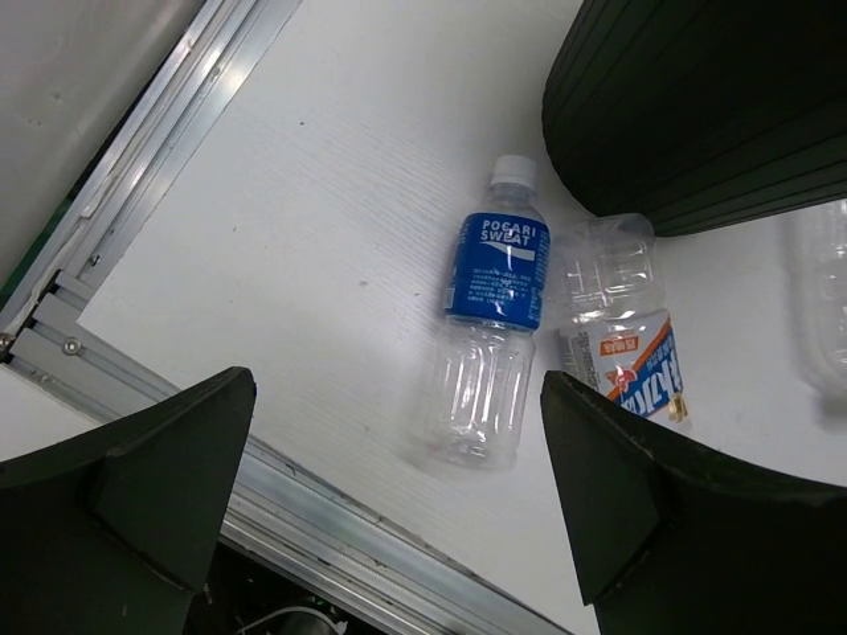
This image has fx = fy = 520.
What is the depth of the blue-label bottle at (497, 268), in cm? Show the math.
Actual size ≈ 20.7 cm
Edges: (471, 466), (512, 155)
Size in pixels = sqrt((512 - 471)^2 + (466 - 155)^2) = 314 px
Distance = focal length * actual size / size in pixels = 520 * 20.7 / 314 = 34.3 cm
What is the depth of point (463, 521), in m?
0.373
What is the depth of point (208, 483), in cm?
11.9
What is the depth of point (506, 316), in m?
0.324
